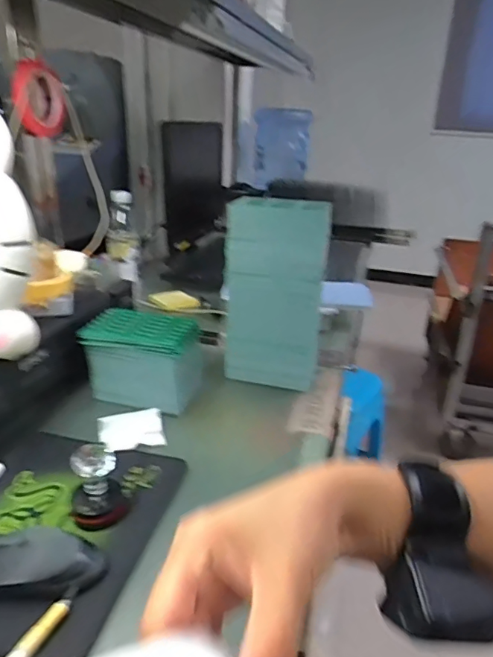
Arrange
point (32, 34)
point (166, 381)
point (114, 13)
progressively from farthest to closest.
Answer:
1. point (114, 13)
2. point (32, 34)
3. point (166, 381)

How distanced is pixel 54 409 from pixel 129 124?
1439 millimetres

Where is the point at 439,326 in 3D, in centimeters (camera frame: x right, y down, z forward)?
(73.4, -0.7, 186.0)

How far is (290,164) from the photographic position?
2015mm

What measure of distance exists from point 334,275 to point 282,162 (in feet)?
2.992

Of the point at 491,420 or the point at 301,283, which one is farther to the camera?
the point at 491,420

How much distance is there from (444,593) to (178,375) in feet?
1.489

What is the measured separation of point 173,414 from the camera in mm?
665

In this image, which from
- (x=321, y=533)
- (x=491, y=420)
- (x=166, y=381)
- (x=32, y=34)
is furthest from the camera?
(x=491, y=420)

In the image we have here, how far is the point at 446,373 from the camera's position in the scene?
154.8 centimetres

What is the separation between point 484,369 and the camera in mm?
1610

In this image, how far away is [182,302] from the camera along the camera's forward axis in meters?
1.052

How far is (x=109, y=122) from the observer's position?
1807 millimetres

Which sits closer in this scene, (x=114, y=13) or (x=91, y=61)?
(x=114, y=13)

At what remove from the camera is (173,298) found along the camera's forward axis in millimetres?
1061

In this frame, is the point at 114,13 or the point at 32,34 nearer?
the point at 32,34

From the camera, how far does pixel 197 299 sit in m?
1.055

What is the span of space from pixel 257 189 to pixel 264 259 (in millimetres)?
1250

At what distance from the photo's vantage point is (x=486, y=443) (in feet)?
5.497

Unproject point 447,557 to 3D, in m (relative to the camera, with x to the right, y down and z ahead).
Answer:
(0.106, 0.121, 0.258)

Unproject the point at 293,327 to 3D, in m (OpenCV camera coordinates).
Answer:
(0.069, -0.002, 0.709)

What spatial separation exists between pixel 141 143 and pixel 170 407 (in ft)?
4.710

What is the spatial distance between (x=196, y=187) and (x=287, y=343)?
3.199 feet
